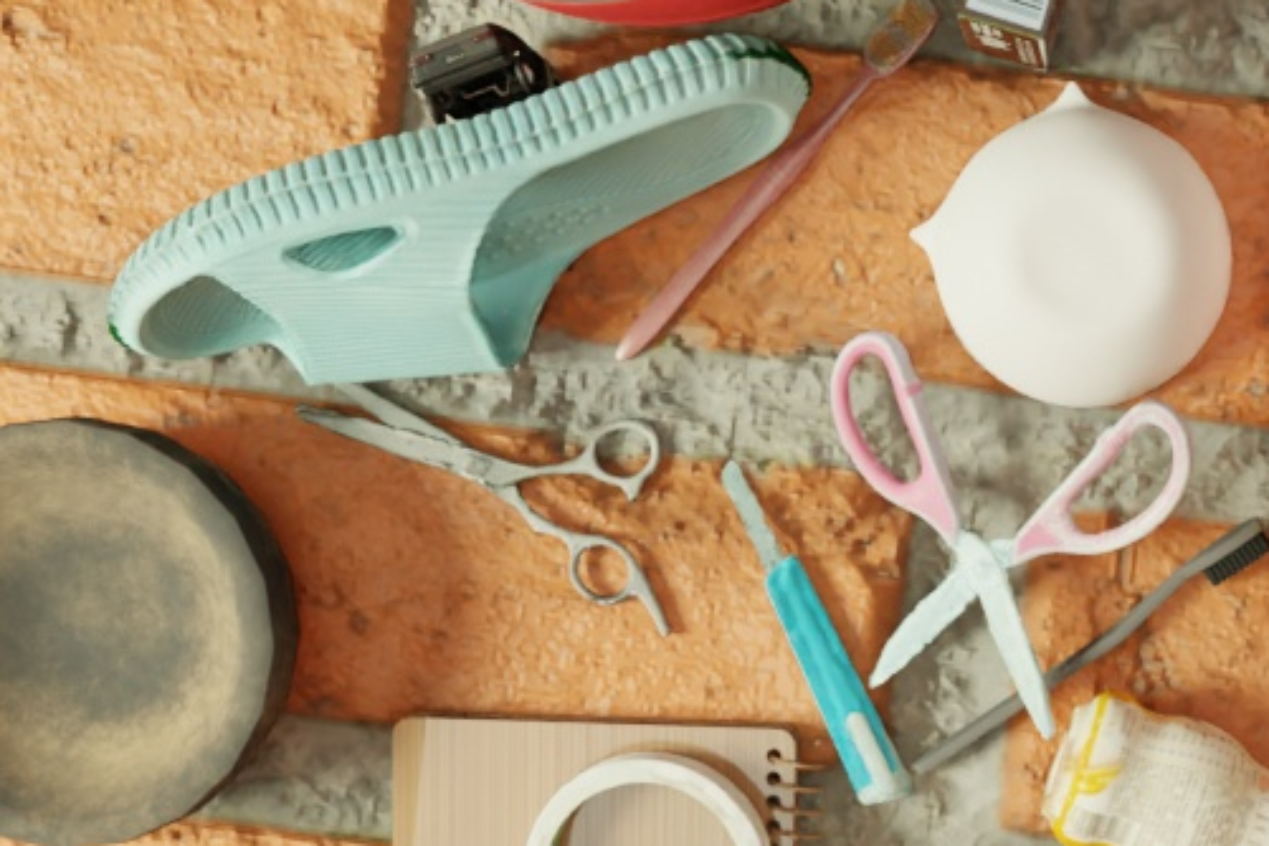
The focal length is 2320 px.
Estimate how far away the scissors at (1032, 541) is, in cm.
87.6
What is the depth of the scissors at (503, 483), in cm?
91.0
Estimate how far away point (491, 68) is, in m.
0.839
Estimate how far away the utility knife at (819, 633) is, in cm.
90.9
